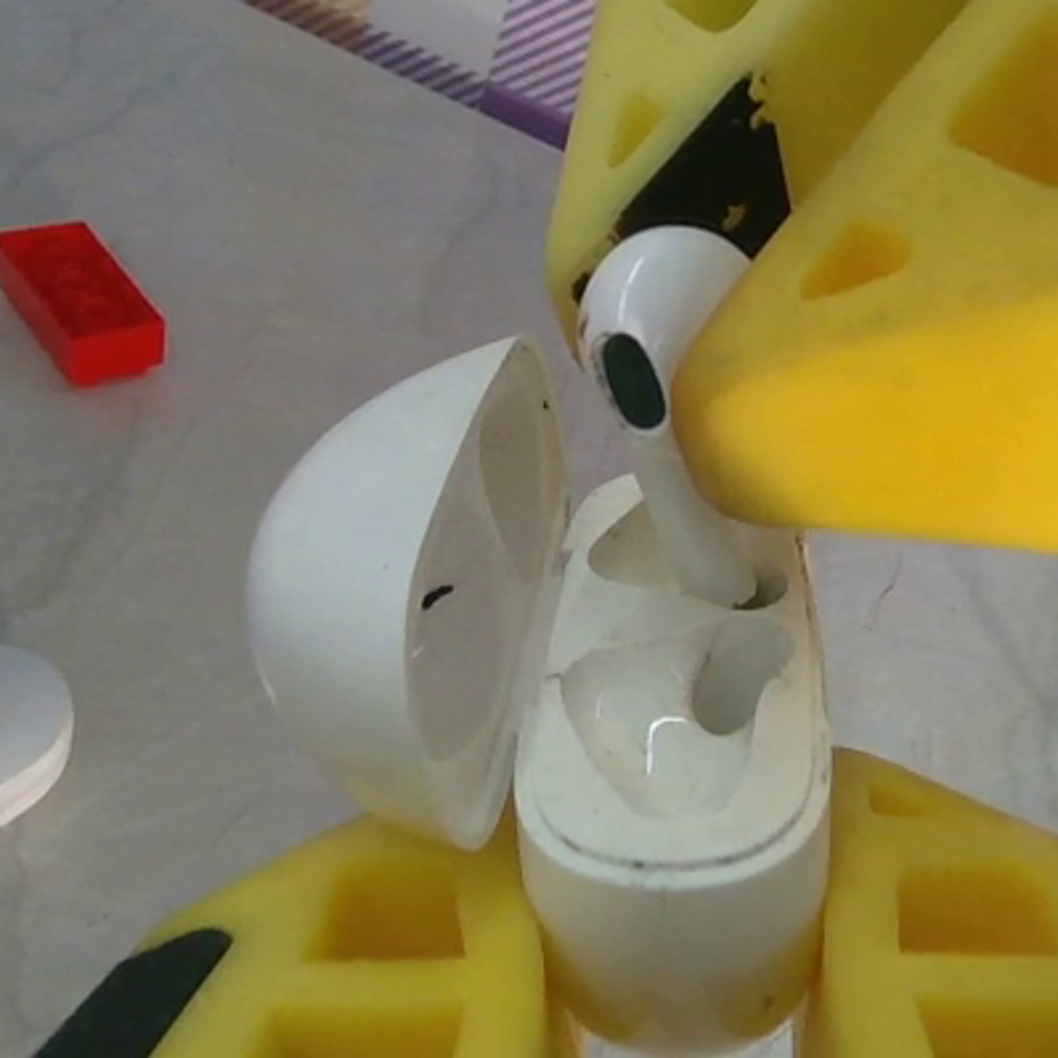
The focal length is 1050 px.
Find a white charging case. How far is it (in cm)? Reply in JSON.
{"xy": [672, 847], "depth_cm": 5.8}
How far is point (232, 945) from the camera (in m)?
0.059
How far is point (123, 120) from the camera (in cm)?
47.7
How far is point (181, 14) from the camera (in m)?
0.570
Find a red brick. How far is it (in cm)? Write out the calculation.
Location: (78, 300)
Opposite edges: (25, 229), (135, 376)
Apparent size = sqrt((135 - 25)**2 + (376 - 229)**2) = 184 px
Actual size ~ 6.6 cm
Distance from the camera = focal length * actual size / apparent size = 1050 * 6.6 / 184 = 37.7 cm
